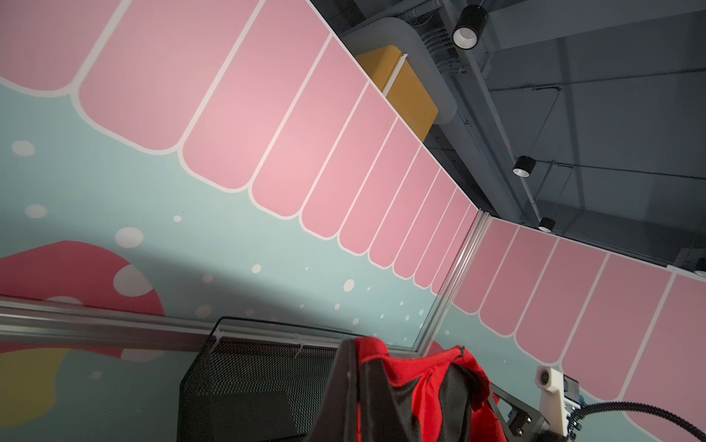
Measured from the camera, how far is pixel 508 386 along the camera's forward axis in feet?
2.127

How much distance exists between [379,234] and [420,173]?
0.187 metres

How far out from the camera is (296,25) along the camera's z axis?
0.380 meters

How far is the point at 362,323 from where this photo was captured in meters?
0.662

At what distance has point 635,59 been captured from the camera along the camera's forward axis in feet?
6.616

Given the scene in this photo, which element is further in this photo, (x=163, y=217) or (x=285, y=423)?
(x=285, y=423)

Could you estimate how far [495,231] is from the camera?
2.685 ft

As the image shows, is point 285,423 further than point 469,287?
No

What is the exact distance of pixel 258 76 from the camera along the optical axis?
14.44 inches

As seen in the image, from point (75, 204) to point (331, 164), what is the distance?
0.353m

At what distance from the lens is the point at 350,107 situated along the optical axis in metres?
0.479

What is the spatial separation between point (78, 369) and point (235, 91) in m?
0.412

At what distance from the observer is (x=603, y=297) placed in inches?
23.20

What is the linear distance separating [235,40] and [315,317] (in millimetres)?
502

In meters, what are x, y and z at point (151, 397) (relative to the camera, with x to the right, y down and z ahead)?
(-0.328, 0.274, 0.395)

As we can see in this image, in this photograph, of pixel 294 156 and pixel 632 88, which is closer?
pixel 294 156

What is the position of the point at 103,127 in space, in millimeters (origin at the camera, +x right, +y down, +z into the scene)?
(-292, -93, 284)
